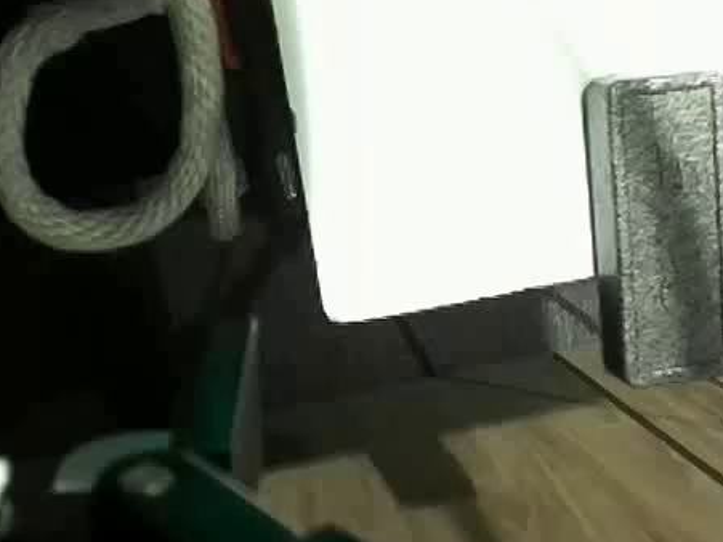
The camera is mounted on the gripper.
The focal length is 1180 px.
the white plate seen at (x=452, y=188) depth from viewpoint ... 48.2 centimetres.
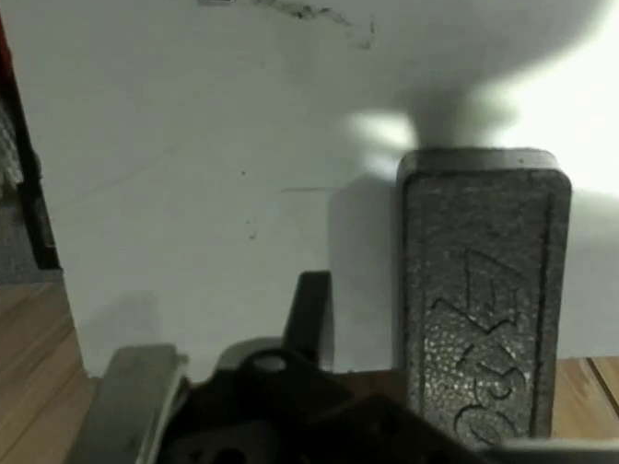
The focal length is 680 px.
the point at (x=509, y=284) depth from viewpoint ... 21.4 centimetres.
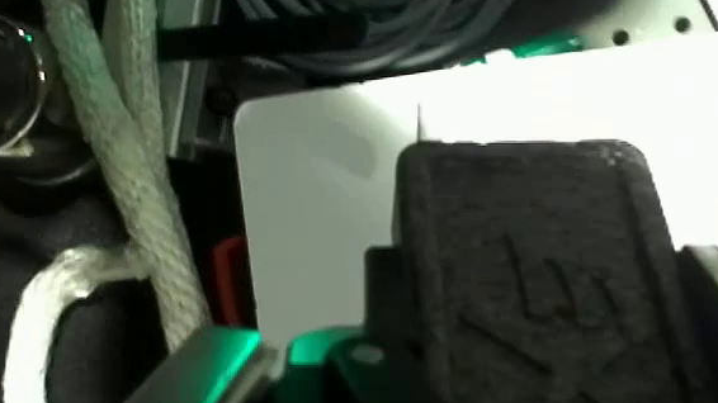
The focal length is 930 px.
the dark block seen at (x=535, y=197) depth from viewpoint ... 16.4 centimetres.
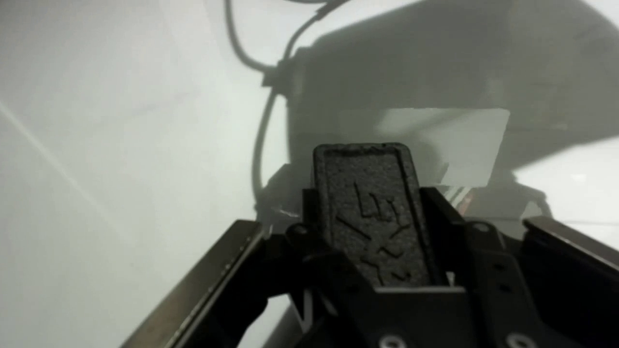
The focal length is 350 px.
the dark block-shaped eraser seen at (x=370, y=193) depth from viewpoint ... 15.7 centimetres.
